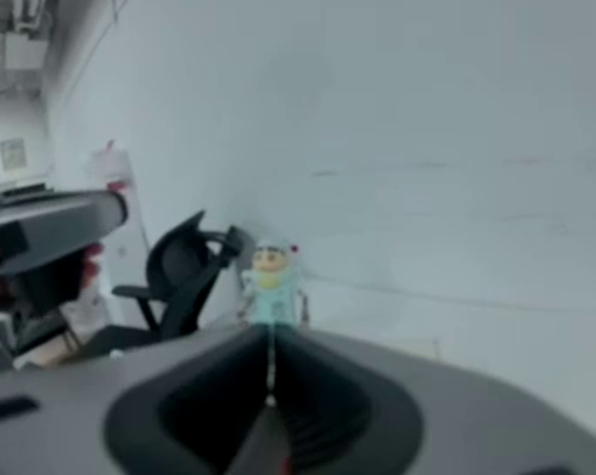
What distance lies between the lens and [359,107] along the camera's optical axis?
0.561 metres

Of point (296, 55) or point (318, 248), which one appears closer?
point (296, 55)

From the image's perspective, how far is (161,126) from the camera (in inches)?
39.90

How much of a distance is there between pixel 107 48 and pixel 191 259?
62.08 inches

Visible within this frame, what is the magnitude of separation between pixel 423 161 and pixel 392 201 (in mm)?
118

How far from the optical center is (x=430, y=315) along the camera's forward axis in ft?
2.148

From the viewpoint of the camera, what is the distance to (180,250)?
2.084 ft

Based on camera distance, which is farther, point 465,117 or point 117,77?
point 117,77

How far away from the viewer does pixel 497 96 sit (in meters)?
0.403

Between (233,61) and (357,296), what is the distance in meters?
0.807

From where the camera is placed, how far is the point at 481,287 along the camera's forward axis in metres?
0.561

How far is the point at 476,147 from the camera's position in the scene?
46.3 centimetres

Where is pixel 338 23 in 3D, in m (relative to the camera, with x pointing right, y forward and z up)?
(0.109, 0.497, 0.497)

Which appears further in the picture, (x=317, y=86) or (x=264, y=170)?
(x=264, y=170)

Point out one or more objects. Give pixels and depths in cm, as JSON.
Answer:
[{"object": "doll", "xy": [270, 276], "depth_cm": 47.2}]

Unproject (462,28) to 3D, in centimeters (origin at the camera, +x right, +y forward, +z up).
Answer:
(33.9, 38.0, 39.0)

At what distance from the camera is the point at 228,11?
622 millimetres

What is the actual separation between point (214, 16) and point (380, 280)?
3.216ft
